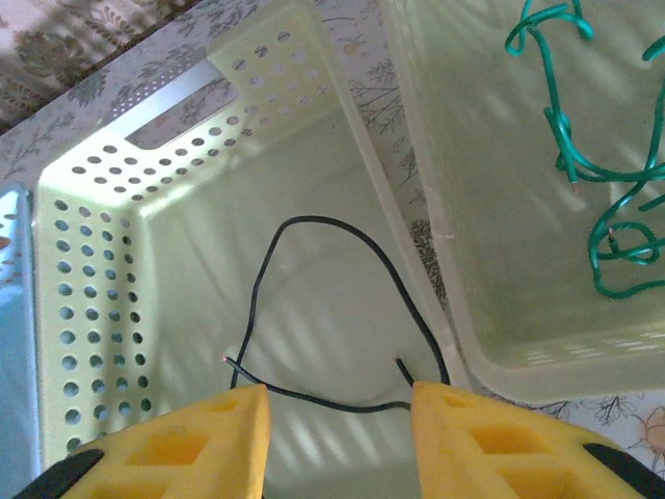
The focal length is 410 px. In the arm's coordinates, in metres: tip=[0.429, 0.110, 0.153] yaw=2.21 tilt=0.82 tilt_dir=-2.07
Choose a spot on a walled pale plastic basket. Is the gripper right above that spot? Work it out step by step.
Walled pale plastic basket: at (541, 338)
Spot straight below the gripper: (444, 383)
Offset right in the image ≈ 0.049 m
Offset up in the image ≈ 0.020 m
Image right, in the arm's axes = (cos(yaw), sin(yaw)) = (cos(2.21), sin(2.21)) = (-0.597, 0.803)
Image up, in the arm's axes = (-sin(yaw), cos(yaw)) = (-0.803, -0.597)
Move = offset right * image right + offset up * image up = 0.049 * (-0.597, 0.803) + 0.020 * (-0.803, -0.597) = (-0.045, 0.027) m
New position = tip + move = (0.429, 0.110) + (-0.045, 0.027) = (0.384, 0.137) m
Length of the move = sqrt((-0.045)^2 + 0.027^2) = 0.052 m
Lined up (within 0.02 m)? 0.052 >= 0.02, so no
